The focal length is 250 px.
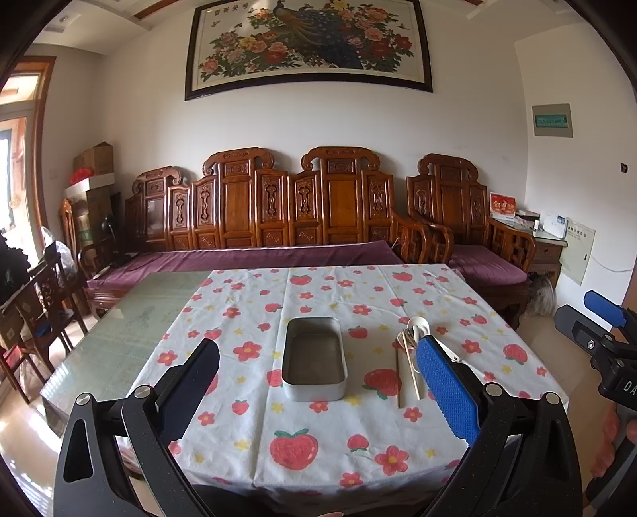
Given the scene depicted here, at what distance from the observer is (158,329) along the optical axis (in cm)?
60.4

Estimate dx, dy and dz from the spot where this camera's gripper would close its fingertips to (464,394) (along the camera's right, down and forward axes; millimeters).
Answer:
(52, 9, -64)

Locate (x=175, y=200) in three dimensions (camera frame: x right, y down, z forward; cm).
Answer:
(-106.0, -52.4, 154.6)

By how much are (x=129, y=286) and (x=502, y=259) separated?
2.306 m

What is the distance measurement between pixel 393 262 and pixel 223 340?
3.204 feet

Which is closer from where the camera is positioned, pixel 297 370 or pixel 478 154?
pixel 297 370

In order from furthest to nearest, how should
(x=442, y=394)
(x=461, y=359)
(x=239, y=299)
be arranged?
1. (x=239, y=299)
2. (x=461, y=359)
3. (x=442, y=394)

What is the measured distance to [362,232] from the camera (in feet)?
5.219

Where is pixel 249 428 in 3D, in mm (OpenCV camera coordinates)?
(-122, 280, 355)

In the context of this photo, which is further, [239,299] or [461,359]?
[239,299]

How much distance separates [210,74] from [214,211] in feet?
3.526

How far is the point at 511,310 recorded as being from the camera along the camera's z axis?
3.920 ft

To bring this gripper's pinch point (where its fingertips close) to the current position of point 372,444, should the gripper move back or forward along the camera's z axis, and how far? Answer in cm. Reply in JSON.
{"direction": "forward", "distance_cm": 19.7}

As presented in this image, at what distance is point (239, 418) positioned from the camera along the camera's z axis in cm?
37.5

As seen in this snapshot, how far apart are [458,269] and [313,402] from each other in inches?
41.00

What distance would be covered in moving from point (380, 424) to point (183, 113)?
81.69 inches

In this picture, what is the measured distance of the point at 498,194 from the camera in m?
1.497

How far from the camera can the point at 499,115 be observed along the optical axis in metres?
1.306

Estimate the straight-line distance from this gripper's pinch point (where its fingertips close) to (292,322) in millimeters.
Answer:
460

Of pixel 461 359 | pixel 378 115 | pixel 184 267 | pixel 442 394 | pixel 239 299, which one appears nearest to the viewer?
pixel 442 394

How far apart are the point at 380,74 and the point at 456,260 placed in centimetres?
135.1

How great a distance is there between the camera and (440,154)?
147.9 centimetres

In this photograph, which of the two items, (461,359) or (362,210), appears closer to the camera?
(461,359)

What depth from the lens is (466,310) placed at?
0.664 m

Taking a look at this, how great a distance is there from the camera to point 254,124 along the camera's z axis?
1.425 meters

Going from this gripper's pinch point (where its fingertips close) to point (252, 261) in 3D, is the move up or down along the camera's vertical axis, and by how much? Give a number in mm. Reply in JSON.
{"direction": "up", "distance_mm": 87}

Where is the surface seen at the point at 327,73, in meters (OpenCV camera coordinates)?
(0.061, -1.337, 1.264)
